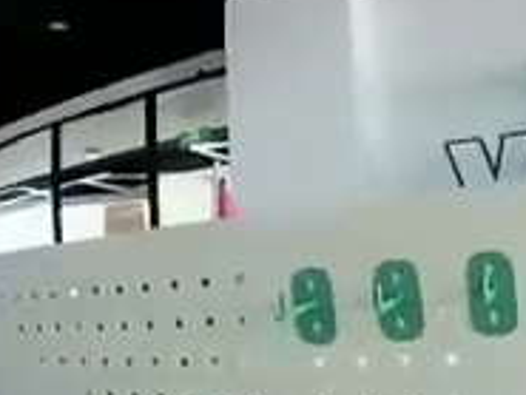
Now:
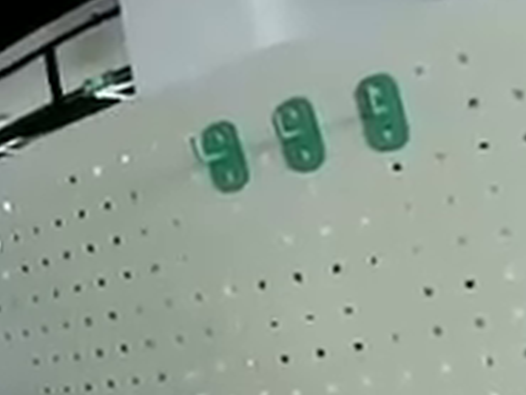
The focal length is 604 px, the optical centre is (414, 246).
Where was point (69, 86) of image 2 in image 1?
[165, 134]
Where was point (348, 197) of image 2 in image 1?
[442, 374]
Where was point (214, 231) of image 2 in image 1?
[292, 378]
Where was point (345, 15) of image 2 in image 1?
[448, 117]
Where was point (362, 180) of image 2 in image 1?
[460, 359]
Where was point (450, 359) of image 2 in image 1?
out of view
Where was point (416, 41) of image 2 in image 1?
out of view
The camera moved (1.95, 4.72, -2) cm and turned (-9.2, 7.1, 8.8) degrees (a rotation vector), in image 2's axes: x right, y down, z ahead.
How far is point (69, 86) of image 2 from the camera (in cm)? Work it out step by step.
Match in image 1: (165, 134)
Lens distortion: too large to triangulate
Depth: about 359.4 cm
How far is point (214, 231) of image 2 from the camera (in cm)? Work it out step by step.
Match in image 1: (292, 378)
Lens distortion: too large to triangulate
Depth: about 37.2 cm
